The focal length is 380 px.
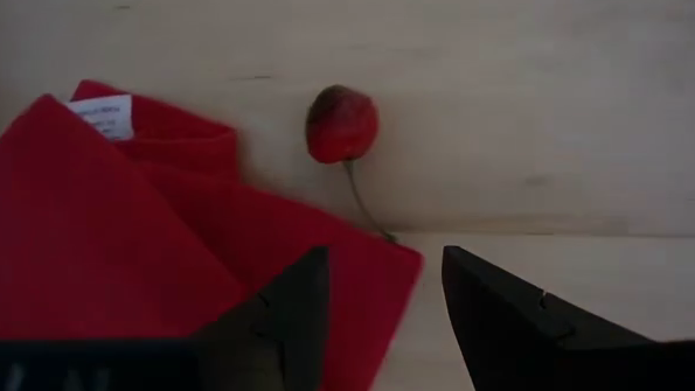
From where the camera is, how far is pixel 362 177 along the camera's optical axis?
135 millimetres

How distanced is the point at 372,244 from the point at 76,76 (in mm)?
121

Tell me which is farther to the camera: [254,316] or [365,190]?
[365,190]

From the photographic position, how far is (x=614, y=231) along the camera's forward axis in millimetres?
131

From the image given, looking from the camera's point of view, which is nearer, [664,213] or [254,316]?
[254,316]

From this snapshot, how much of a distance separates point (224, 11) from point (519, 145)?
0.361 feet

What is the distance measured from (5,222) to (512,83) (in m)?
0.17

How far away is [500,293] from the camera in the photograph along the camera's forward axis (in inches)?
2.81

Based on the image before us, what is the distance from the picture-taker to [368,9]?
124 millimetres

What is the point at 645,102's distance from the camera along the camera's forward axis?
12.3 cm

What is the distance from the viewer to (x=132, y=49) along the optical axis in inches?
5.20

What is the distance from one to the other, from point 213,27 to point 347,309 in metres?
0.11

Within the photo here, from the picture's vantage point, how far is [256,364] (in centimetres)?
4.9

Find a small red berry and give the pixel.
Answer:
(342, 124)

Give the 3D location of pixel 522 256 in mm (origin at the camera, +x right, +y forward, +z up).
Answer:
(63, 135, -22)

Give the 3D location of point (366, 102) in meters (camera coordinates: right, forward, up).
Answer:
(0.006, 0.125, 0.031)

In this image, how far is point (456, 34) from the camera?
0.406 feet
